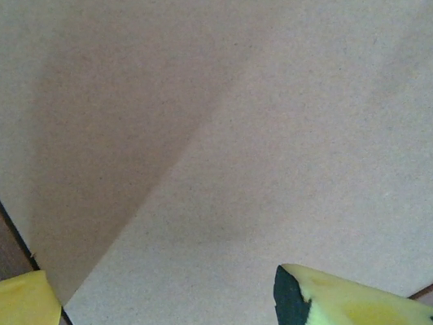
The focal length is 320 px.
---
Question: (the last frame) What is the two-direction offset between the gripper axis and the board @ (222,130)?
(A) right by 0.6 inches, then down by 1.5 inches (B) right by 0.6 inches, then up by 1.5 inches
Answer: (B)

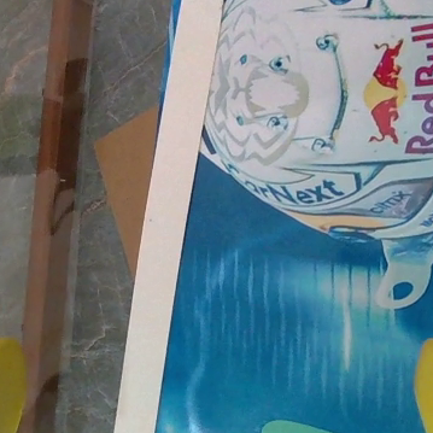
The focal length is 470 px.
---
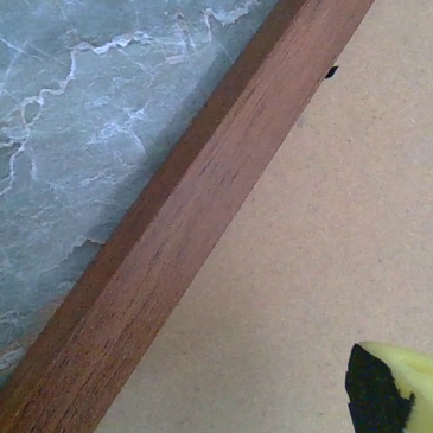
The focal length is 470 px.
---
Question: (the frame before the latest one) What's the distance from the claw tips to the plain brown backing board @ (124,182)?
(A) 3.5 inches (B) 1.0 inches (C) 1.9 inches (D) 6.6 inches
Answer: (D)

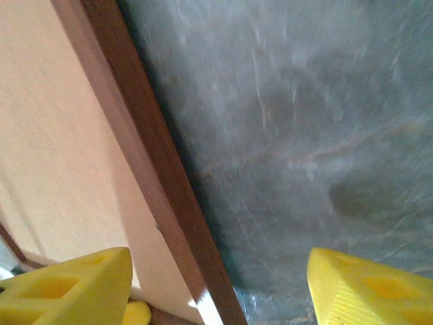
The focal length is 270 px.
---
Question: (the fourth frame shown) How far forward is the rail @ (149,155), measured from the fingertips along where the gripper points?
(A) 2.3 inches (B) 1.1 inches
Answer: (B)

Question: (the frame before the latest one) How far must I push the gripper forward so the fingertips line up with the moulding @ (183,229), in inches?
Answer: 0.5 inches

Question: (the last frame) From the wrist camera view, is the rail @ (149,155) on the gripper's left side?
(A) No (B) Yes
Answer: (B)

